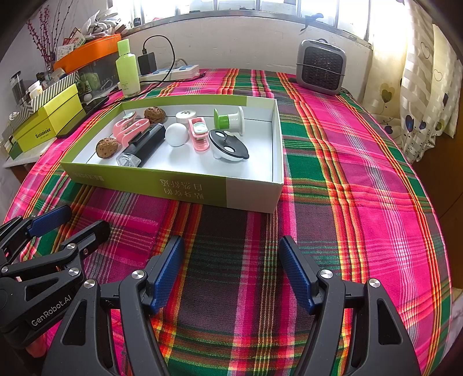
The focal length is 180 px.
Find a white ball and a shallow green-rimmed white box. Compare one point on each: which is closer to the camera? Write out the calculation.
White ball: at (176, 132), depth ≈ 17.7 cm
Shallow green-rimmed white box: at (184, 174), depth ≈ 11.7 cm
Comparison: 11.7 < 17.7
Closer: shallow green-rimmed white box
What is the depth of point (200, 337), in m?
0.083
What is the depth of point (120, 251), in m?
0.118
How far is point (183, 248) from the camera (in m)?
0.117
